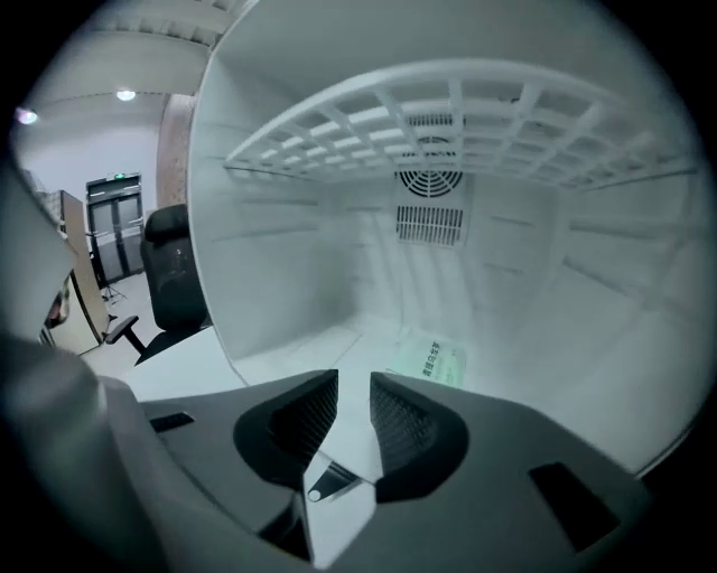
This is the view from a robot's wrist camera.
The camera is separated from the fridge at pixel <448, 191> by 17.2 centimeters.
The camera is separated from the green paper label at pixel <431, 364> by 19.1 centimeters.
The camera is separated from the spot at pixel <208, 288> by 14.7 centimeters.
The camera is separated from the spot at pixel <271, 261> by 20.0 centimeters.
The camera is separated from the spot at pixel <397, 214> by 21.7 centimeters.
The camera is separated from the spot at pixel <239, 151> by 11.1 centimeters.
